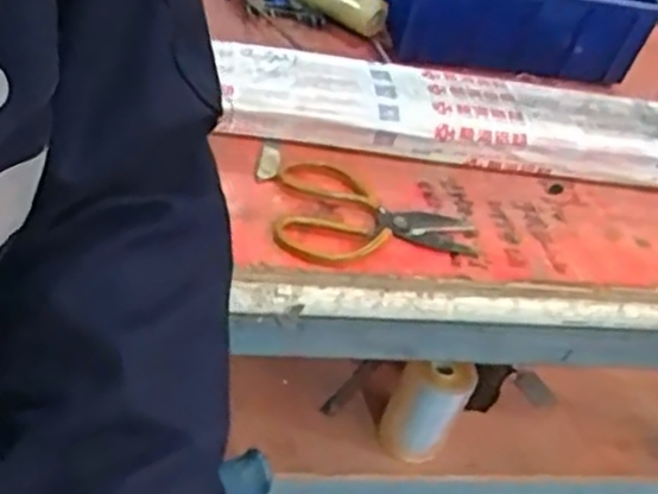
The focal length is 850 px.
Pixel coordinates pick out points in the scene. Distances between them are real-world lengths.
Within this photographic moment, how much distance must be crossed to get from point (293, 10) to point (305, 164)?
0.901 ft

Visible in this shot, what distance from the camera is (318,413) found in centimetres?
94.8

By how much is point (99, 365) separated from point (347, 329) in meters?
0.419

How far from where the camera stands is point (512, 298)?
0.725 metres

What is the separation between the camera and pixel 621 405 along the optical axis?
104.9cm

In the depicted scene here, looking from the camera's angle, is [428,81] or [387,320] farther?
[428,81]

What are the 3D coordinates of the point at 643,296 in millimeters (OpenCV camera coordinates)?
(262, 40, 753)

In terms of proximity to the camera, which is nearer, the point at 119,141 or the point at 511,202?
the point at 119,141

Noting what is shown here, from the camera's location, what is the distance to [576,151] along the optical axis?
0.847 meters

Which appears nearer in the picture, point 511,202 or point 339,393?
point 511,202

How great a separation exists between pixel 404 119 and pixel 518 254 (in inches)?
6.20

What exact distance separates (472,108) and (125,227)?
0.551 metres

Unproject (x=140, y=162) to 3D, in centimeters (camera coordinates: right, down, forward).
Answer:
(-7.3, -3.3, 32.2)

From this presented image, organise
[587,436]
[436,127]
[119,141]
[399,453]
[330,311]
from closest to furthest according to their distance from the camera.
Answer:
[119,141] → [330,311] → [436,127] → [399,453] → [587,436]

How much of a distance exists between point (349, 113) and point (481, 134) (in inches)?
4.85

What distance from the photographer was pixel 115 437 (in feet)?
1.000

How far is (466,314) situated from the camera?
2.377 ft

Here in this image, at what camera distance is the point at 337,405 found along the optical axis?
930 millimetres

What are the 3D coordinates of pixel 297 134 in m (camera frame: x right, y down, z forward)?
(-0.029, -0.103, 0.772)

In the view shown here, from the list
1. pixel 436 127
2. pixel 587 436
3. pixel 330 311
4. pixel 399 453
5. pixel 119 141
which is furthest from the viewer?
pixel 587 436

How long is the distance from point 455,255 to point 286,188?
153 mm

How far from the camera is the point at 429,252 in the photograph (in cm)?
71.1

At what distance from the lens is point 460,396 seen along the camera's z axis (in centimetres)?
84.5
